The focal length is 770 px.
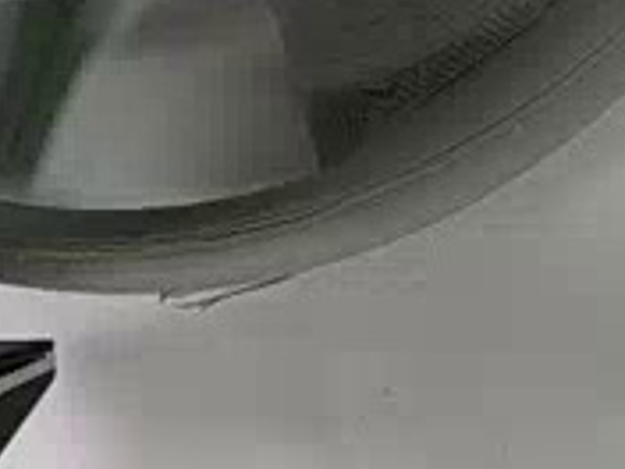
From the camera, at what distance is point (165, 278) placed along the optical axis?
14.4cm

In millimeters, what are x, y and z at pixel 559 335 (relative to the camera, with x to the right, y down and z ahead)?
(57, 23, 175)

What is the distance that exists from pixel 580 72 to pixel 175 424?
0.122m

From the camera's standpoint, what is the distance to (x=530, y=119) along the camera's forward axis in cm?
13.7

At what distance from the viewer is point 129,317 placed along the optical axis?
192mm

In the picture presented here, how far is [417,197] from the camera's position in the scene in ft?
0.458

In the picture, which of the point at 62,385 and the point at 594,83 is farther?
the point at 62,385

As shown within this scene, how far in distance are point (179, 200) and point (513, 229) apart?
0.259 feet

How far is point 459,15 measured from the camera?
0.161 metres

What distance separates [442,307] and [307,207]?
0.056 m

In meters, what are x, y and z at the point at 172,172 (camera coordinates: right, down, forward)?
(-0.033, -0.015, 0.186)

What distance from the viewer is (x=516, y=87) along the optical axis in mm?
141

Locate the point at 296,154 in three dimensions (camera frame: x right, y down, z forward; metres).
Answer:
(-0.003, -0.019, 0.180)

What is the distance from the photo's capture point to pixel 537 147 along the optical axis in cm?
14.0

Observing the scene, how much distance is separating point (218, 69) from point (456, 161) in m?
0.073

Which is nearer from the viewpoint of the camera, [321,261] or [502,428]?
[321,261]

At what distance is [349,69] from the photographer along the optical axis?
0.166 m

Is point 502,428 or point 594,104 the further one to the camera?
point 502,428

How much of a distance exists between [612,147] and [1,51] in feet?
0.477

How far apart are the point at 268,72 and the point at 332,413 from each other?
0.268 feet

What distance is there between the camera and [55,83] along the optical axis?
19.1 centimetres
